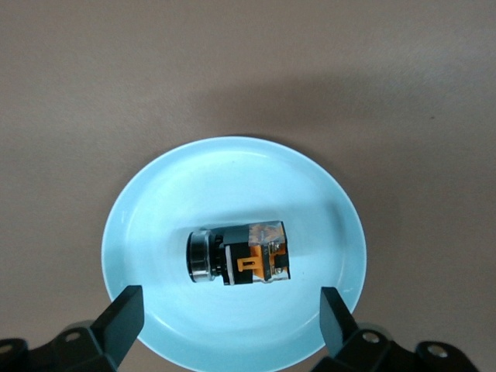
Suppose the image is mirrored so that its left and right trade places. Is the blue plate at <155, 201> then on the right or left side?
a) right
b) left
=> a
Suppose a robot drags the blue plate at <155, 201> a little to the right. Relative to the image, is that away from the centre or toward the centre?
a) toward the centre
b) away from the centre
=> a
